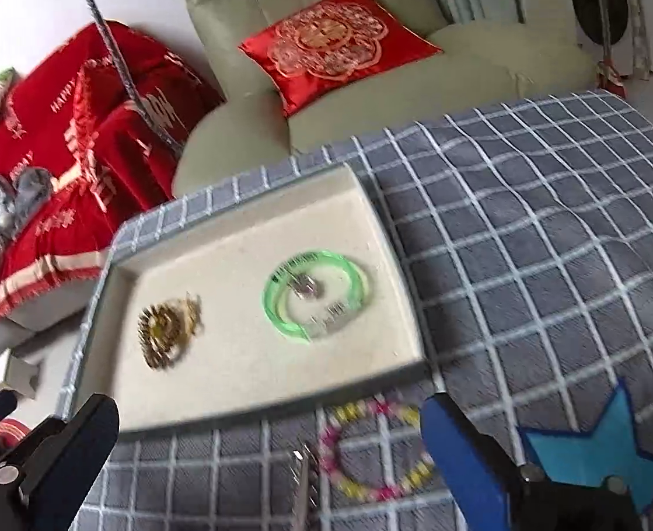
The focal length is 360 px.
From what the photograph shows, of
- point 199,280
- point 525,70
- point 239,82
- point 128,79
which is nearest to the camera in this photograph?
point 199,280

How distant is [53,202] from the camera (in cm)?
103.0

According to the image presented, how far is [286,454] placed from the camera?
20.7 centimetres

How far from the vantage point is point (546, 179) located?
0.284 metres

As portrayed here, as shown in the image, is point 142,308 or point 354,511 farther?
point 142,308

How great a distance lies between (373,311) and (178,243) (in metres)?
0.227

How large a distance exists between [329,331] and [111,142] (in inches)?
30.84

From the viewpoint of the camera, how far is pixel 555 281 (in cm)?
22.4

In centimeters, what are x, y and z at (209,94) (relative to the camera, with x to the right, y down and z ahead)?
(-47.4, -75.0, 137.3)

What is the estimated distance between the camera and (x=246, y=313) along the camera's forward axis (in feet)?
0.956

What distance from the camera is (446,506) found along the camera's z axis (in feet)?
0.522

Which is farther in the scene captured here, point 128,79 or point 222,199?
point 128,79

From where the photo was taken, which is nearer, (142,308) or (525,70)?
(142,308)

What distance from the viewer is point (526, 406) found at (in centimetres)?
18.0

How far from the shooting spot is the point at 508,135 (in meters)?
0.340

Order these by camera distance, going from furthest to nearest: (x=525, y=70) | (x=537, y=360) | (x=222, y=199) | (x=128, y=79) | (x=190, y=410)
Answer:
(x=128, y=79) > (x=525, y=70) > (x=222, y=199) > (x=190, y=410) > (x=537, y=360)

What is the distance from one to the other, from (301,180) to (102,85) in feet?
3.033

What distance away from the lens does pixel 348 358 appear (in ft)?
0.782

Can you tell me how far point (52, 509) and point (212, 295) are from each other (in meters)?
0.273

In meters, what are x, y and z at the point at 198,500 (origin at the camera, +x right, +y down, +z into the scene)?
(-0.083, 0.162, 0.197)

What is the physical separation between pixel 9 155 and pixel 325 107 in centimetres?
150.8

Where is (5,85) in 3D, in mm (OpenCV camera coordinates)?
(-1460, -932, 1030)

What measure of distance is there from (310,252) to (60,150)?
1.501 meters
